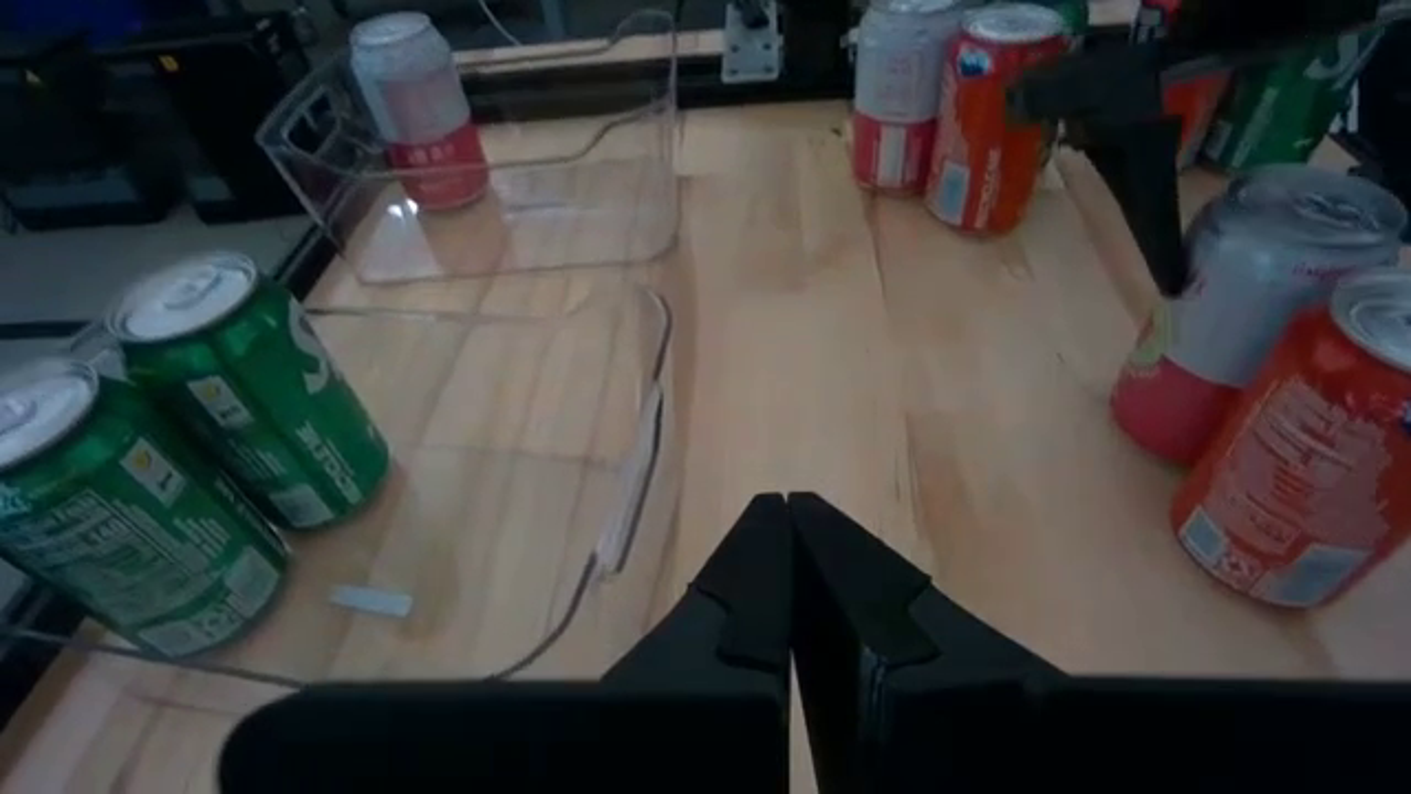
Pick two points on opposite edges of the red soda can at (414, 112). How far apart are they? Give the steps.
Physical size ≈ 6.3 cm
Endpoints: (375, 125), (463, 96)
Size in pixels = √((463 - 375)² + (125 - 96)²) = 93 px
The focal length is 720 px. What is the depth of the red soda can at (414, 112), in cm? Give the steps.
Distance from the camera = focal length · physical size / size in pixels = 720 · 6.3 / 93 = 48.8 cm
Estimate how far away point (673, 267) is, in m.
0.476
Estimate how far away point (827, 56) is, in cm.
60.8
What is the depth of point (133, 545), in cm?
24.9
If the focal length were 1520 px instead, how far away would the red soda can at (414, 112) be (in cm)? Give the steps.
Distance from the camera = focal length · physical size / size in pixels = 1520 · 6.3 / 93 = 103.0 cm
